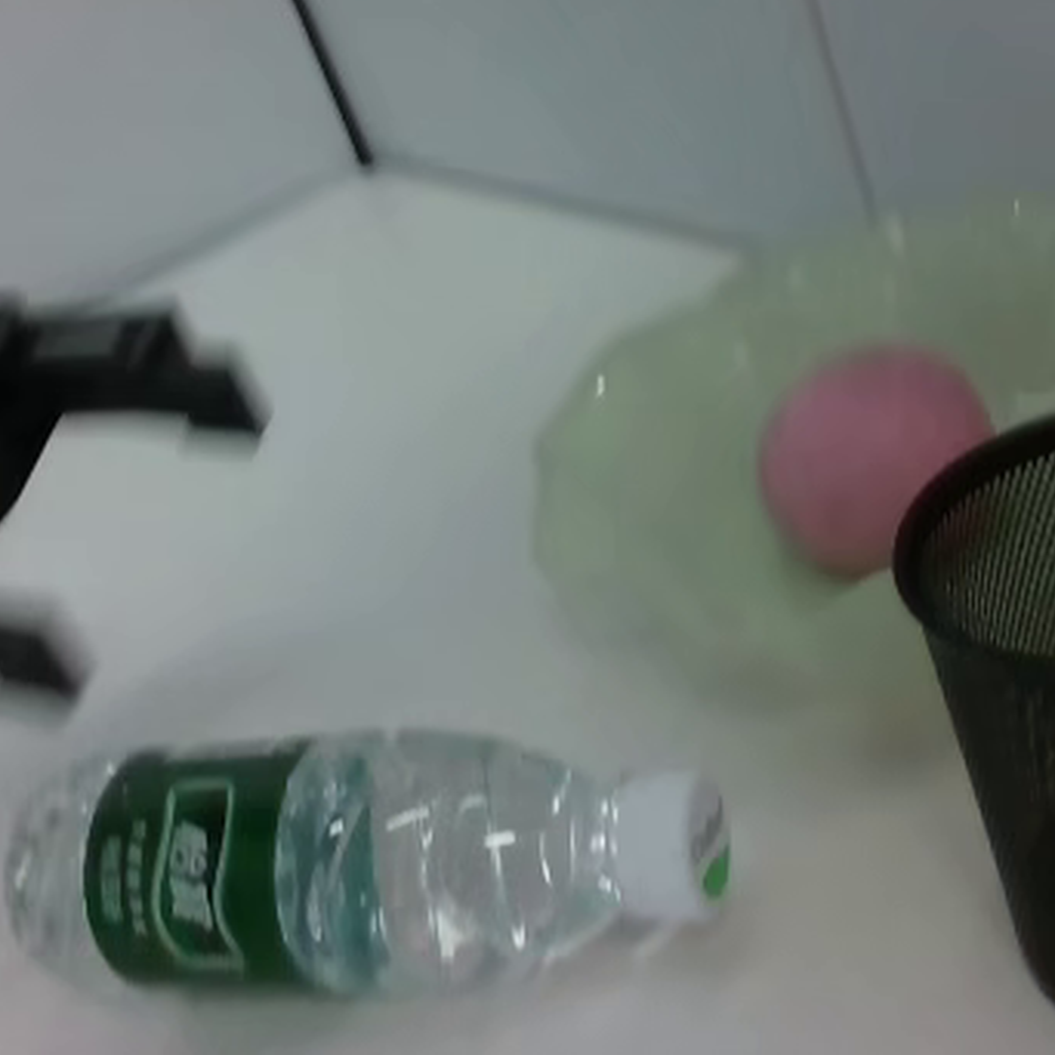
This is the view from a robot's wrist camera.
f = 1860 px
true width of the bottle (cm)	6.0
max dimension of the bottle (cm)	18.3
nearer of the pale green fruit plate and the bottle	bottle
